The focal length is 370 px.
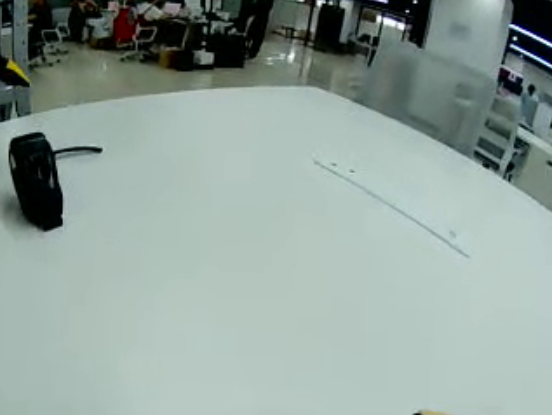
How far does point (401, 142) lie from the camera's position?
912 millimetres

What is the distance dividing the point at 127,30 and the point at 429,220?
17.268 feet

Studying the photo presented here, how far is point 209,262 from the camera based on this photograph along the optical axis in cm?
35.4

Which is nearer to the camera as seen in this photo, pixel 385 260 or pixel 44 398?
pixel 44 398

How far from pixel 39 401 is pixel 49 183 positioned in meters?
0.227

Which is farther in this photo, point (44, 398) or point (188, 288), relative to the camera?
point (188, 288)

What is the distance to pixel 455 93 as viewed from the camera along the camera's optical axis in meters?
1.120

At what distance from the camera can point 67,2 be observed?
191.37 inches

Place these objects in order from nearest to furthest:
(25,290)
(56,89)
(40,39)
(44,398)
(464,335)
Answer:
(44,398), (25,290), (464,335), (56,89), (40,39)

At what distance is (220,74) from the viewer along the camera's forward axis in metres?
4.430

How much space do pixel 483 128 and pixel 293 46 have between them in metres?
5.523

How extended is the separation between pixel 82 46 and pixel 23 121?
5.785m

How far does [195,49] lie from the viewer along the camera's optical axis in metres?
4.479

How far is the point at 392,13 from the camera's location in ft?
18.013

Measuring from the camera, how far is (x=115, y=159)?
50.1 centimetres

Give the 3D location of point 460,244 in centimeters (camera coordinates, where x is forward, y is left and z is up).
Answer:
(51.8, -28.8, -4.9)

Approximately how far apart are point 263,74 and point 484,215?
4464 millimetres

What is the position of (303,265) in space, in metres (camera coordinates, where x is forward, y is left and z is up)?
(0.384, -0.030, -0.061)

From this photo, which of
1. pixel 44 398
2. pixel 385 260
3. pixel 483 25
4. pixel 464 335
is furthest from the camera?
pixel 483 25

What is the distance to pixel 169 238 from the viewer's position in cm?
37.1

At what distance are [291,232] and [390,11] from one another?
6612 mm

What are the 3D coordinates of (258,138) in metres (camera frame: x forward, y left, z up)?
(0.680, 0.030, 0.128)

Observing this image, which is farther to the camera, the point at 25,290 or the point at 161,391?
the point at 25,290
